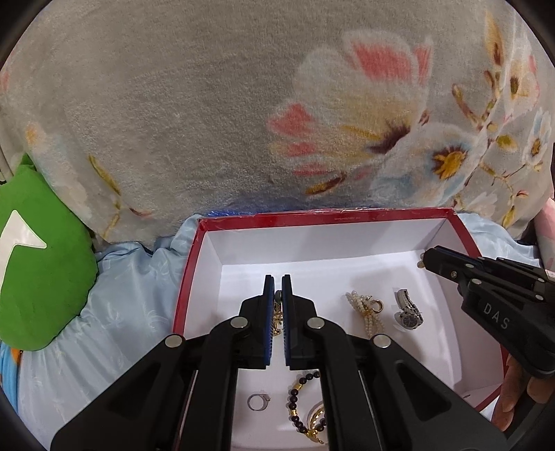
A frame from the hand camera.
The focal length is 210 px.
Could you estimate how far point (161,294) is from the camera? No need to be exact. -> Maybe 24 cm.
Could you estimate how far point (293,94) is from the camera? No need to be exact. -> Maybe 17 cm.
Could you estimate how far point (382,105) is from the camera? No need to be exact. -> Maybe 17 cm.
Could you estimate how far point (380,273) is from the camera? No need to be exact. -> Maybe 26 cm.
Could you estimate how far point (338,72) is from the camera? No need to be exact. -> Maybe 15 cm.
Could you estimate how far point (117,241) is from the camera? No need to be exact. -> Maybe 30 cm.
